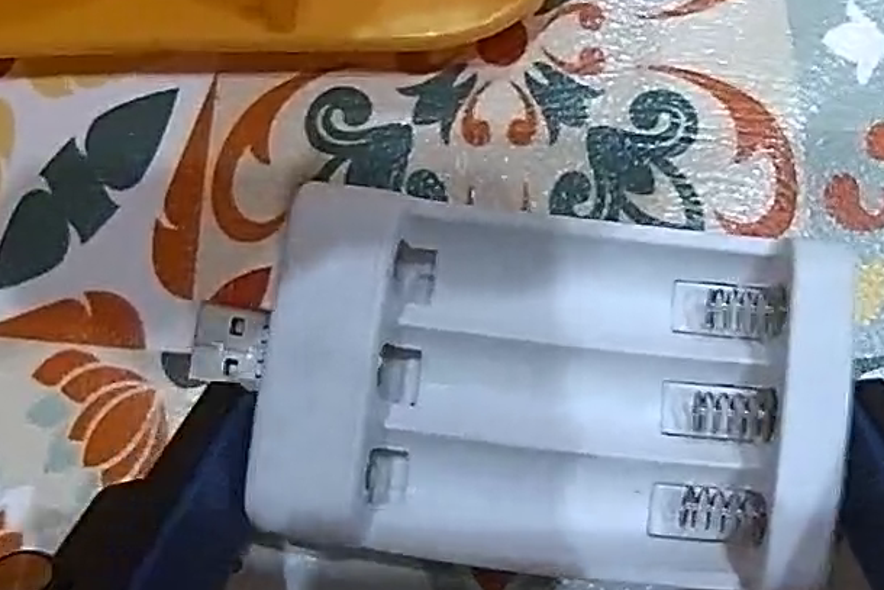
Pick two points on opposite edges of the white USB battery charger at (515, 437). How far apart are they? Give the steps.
True size: about 4.6 cm
Opposite edges: (501, 566), (541, 217)
Size in the image = sqrt((541 - 501)^2 + (566 - 217)^2) = 351 px
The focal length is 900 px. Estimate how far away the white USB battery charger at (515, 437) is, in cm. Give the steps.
Depth = focal length * true size / size in the image = 900 * 4.6 / 351 = 11.8 cm
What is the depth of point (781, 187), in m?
0.132
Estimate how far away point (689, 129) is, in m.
0.135
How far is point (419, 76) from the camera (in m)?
0.138
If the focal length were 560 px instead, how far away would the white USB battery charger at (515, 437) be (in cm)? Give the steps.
Depth = focal length * true size / size in the image = 560 * 4.6 / 351 = 7.3 cm
